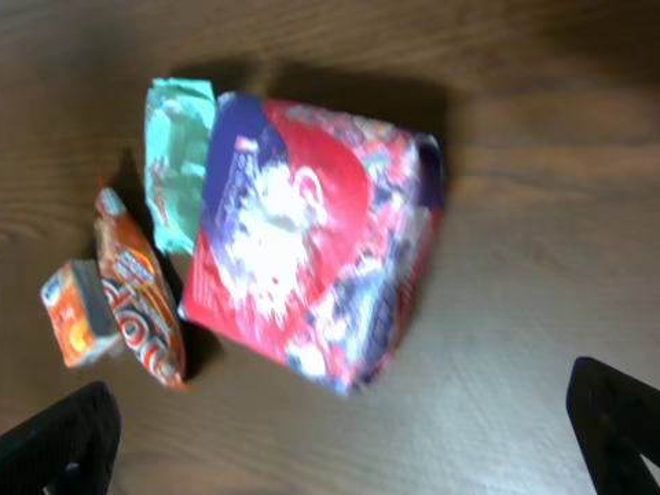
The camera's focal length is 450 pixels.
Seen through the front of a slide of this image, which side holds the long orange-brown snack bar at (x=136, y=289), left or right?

Left

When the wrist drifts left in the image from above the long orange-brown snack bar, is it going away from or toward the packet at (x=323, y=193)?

Away from

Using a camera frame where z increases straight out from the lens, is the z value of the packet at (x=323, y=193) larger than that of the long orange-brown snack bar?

No

